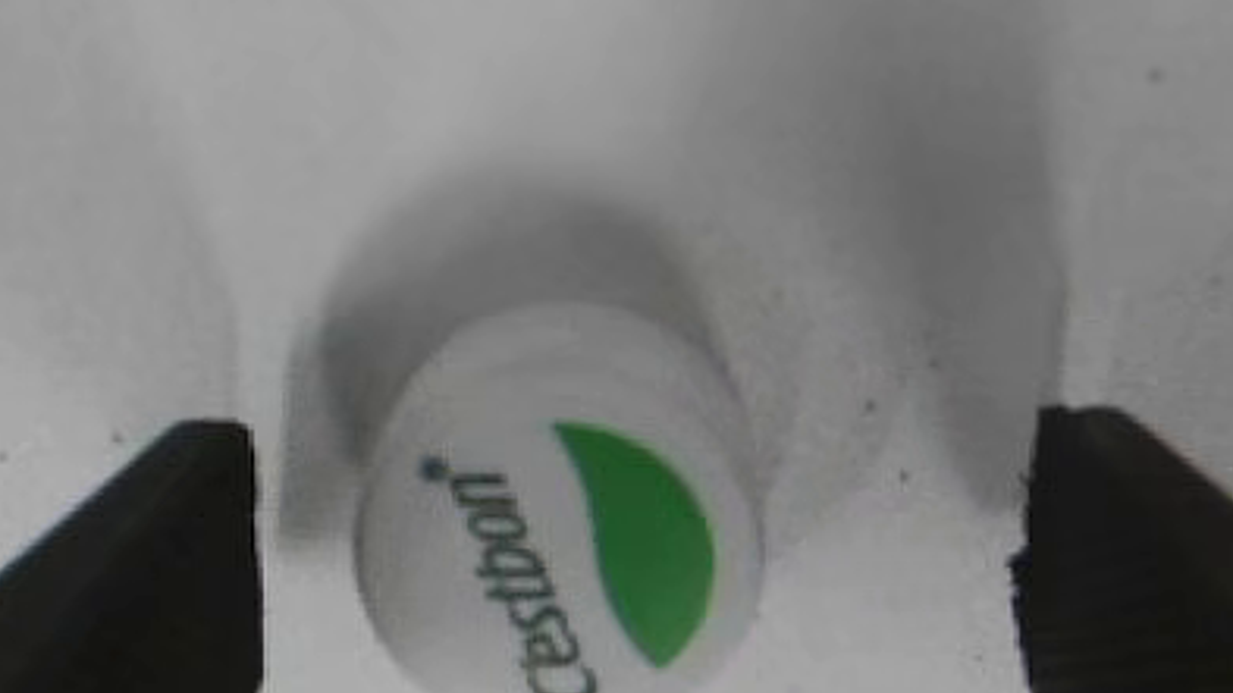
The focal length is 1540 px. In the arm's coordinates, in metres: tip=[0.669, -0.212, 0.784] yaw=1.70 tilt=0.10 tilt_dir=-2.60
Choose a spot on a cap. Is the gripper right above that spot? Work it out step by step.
Cap: pixel (560, 547)
Where the gripper would land: (648, 531)
Gap right in the picture ≈ -0.006 m
Gap up in the picture ≈ 0.006 m
Picture right, in the arm's axes = (cos(yaw), sin(yaw)) = (cos(1.70), sin(1.70)) = (-0.129, 0.992)
Picture up, in the arm's axes = (-sin(yaw), cos(yaw)) = (-0.992, -0.129)
Move = gap right × picture right + gap up × picture up = -0.006 × (-0.129, 0.992) + 0.006 × (-0.992, -0.129) = (-0.005, -0.007) m
New position = tip + move = (0.669, -0.212) + (-0.005, -0.007) = (0.664, -0.219) m
Distance to move = √((-0.005)² + (-0.007)²) = 0.009 m
Lined up (within 0.02 m)? 0.009 < 0.02, so yes
